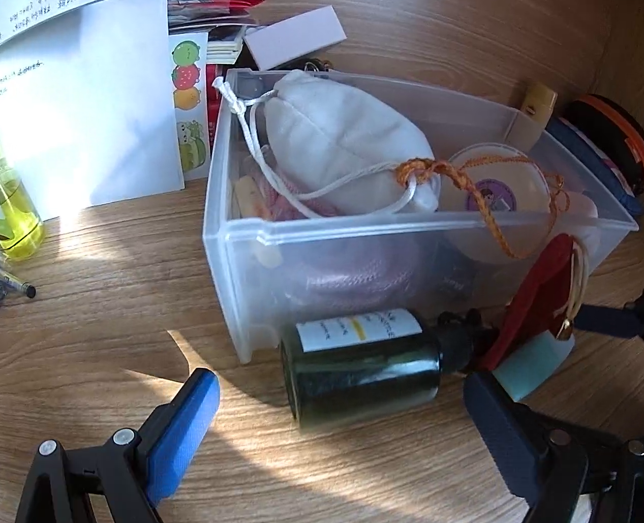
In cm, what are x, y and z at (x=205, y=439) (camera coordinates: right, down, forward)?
(-4.9, 7.1, 10.6)

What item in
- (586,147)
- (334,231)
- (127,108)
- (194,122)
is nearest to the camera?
(334,231)

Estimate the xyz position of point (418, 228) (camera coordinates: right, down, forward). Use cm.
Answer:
(2.8, -1.0, 8.8)

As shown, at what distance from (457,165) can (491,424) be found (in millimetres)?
130

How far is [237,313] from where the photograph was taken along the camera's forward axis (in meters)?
0.100

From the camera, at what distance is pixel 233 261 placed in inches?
3.20

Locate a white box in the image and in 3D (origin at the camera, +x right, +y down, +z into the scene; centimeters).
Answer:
(297, 37), at (-2.1, -16.9, 19.1)

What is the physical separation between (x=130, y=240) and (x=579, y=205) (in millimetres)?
294

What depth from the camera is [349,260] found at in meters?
0.095

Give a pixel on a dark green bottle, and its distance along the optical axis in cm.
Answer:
(363, 362), 9.5 cm

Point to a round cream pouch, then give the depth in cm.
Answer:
[491,190], 14.8 cm

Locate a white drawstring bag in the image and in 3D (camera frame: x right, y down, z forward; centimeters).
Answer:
(347, 134), at (0.8, -4.5, 10.4)

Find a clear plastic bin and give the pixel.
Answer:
[443, 232]

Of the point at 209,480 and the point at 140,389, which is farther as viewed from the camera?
the point at 140,389

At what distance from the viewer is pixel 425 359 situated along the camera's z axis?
0.099 meters

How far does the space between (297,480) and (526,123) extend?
316 millimetres

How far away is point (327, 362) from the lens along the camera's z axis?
9.3cm

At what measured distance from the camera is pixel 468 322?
0.429ft

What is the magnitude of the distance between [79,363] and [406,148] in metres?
0.176

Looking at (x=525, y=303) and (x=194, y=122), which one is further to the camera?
(x=194, y=122)

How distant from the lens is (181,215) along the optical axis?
18.9 cm

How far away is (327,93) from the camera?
0.114 meters
